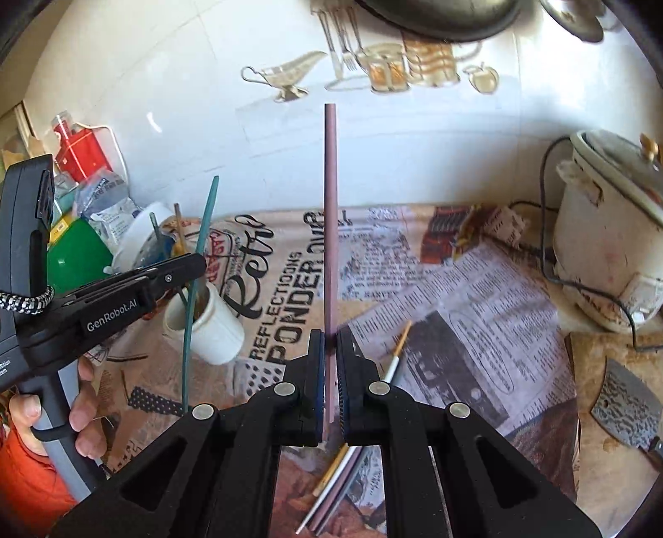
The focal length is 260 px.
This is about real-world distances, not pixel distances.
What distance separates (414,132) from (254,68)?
0.263m

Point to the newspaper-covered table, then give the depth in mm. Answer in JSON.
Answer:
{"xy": [480, 291], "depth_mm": 325}

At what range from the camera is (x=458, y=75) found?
9.79 inches

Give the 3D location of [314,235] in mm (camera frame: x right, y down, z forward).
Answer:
(-33, -64, 494)

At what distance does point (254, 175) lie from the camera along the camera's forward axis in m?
0.443

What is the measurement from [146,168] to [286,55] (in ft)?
1.355

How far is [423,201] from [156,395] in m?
0.558

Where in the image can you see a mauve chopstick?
(331, 207)

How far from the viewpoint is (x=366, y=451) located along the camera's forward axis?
0.729 feet

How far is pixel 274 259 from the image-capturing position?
1.554 feet

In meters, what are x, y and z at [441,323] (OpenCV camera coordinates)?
(0.142, 0.069, 0.307)

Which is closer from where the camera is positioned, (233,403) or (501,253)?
(233,403)

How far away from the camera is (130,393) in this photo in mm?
320

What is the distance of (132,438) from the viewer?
0.257m

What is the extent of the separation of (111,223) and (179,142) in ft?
0.706

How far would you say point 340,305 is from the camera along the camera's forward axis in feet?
1.203

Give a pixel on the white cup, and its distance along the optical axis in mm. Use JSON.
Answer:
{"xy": [216, 329], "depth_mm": 301}

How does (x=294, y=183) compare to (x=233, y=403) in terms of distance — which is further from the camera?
(x=294, y=183)

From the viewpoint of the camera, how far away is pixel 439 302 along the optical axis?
13.00 inches

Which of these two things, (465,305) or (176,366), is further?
(176,366)
